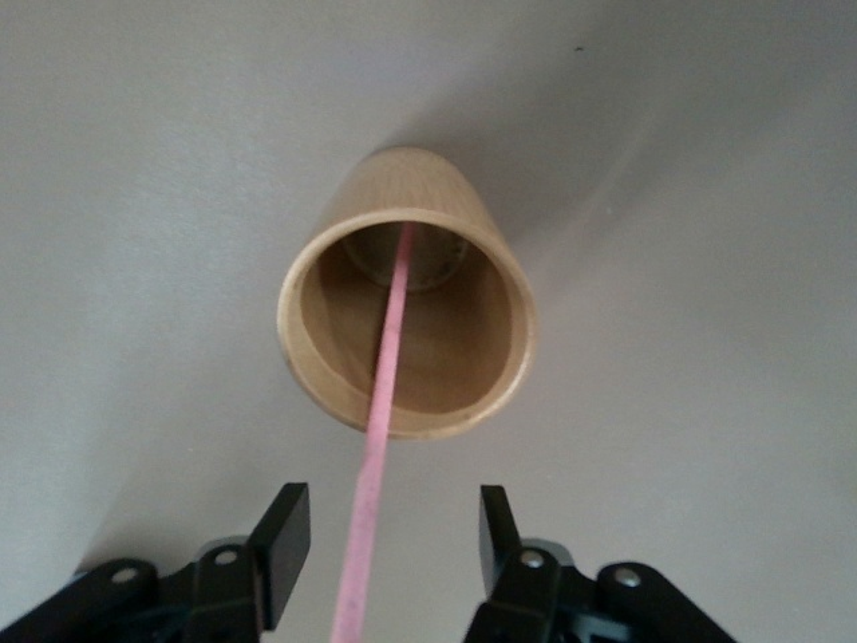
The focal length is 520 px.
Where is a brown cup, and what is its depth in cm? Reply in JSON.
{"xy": [469, 331], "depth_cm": 21.7}
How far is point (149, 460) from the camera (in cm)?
33.7
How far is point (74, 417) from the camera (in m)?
0.32
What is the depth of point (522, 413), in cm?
33.6
